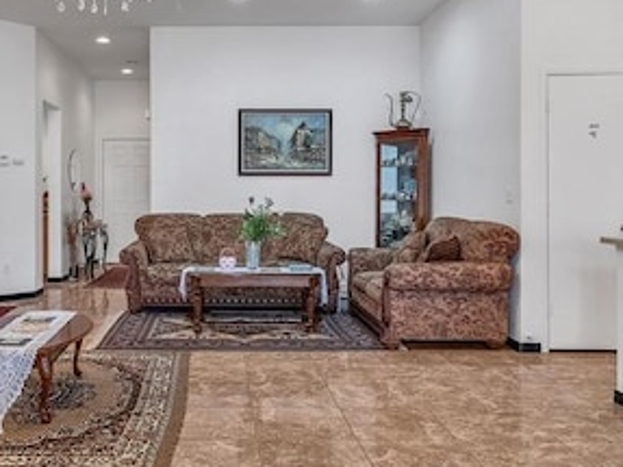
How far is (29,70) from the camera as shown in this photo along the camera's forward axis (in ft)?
21.6

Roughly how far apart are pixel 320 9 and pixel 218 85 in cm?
135

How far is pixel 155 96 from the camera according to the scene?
22.4 feet

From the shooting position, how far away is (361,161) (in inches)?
287

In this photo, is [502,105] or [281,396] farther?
[502,105]

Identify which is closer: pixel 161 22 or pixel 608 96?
pixel 608 96

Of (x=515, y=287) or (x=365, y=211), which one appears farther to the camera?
(x=365, y=211)

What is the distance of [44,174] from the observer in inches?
296

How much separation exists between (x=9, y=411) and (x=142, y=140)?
287 inches

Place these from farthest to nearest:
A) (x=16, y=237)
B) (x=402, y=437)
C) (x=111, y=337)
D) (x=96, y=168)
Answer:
1. (x=96, y=168)
2. (x=16, y=237)
3. (x=111, y=337)
4. (x=402, y=437)

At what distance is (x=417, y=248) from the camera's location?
5.90 meters

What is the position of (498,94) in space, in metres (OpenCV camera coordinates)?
(1.44, -1.12, 5.40)

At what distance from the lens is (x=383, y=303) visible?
519 centimetres

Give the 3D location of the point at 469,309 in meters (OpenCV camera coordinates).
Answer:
(1.15, 0.56, 5.22)

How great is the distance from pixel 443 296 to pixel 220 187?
2900 mm

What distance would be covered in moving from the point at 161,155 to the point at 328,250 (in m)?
2.14

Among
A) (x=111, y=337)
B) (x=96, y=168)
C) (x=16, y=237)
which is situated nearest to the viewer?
(x=111, y=337)

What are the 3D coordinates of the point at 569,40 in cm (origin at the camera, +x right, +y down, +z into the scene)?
(184, -142, 503)

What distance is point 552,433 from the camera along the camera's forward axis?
3.51 metres

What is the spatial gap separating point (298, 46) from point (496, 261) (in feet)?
11.0

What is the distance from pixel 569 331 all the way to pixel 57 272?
582 cm

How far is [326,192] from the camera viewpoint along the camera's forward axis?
7.27 metres

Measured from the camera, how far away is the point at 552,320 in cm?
522
